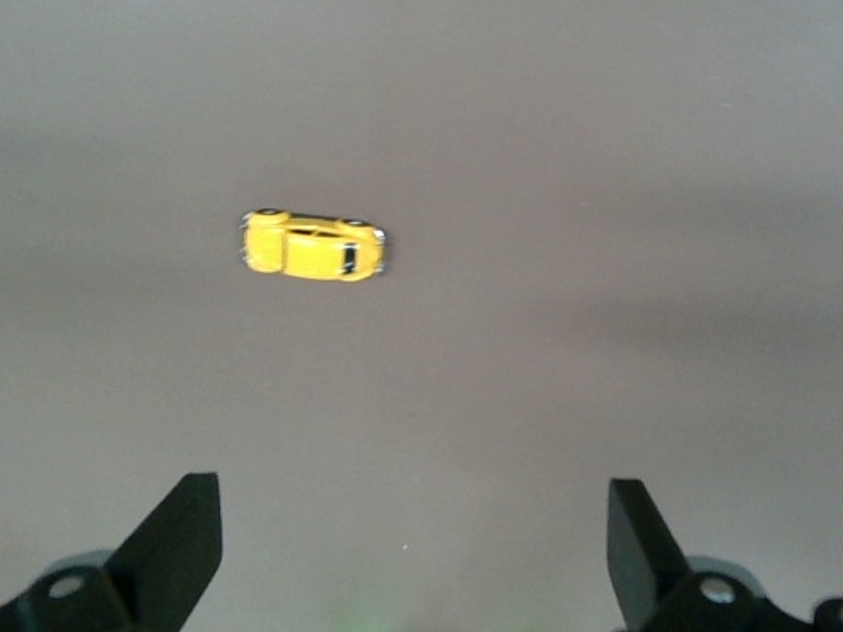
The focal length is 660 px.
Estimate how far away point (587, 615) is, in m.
0.640
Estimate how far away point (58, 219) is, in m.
0.530
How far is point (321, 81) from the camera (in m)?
0.493
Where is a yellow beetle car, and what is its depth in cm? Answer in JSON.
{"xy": [316, 248], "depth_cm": 50.0}
